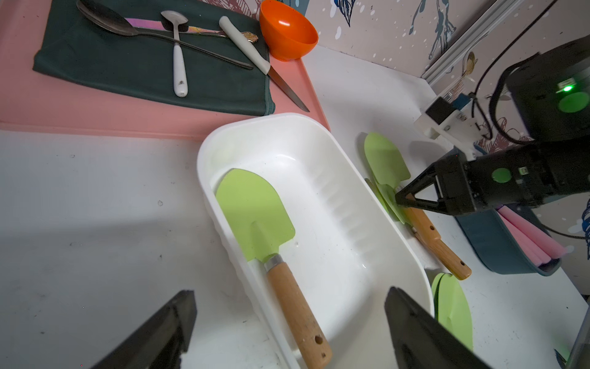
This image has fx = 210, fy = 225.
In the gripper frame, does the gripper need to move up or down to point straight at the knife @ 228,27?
up
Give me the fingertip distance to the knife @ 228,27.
38.9 centimetres
